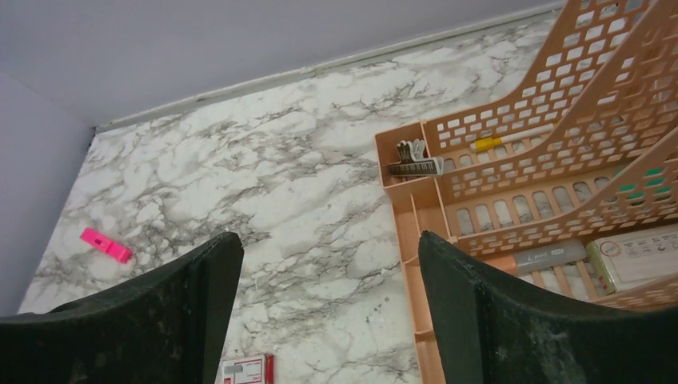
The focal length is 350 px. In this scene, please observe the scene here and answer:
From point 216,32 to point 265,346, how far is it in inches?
21.98

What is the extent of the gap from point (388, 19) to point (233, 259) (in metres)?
0.606

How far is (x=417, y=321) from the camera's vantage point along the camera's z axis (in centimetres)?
39.9

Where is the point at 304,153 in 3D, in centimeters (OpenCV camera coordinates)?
(-6.3, -7.1, 60.1)

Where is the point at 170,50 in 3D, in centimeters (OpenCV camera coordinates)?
(-34.0, -28.6, 68.8)

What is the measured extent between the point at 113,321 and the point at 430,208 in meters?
0.422

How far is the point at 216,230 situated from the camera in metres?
0.590

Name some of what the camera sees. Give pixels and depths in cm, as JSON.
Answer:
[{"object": "white label", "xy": [640, 256], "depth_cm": 33.8}, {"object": "orange organizer", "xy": [404, 216], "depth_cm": 47.0}]

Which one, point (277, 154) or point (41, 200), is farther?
point (41, 200)

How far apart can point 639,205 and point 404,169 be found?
0.234 meters

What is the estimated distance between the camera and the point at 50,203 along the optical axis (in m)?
0.793

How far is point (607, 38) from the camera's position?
0.342m

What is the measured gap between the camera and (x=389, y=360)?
1.348 ft

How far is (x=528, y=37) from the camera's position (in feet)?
1.811

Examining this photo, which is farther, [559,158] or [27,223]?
[27,223]

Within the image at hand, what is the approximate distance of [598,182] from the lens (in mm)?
416

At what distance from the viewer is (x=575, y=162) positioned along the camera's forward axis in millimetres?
400
